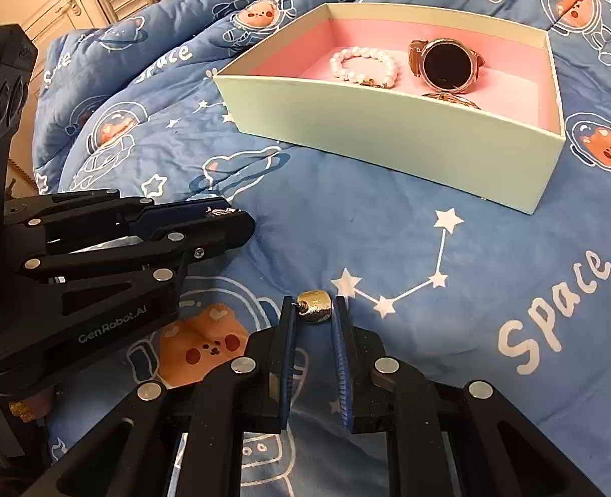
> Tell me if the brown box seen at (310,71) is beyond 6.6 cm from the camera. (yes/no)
Not in frame
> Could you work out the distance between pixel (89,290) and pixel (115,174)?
16.7 cm
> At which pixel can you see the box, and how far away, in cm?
(393,138), 13.7 cm
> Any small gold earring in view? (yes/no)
Yes
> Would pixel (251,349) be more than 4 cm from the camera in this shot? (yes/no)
Yes
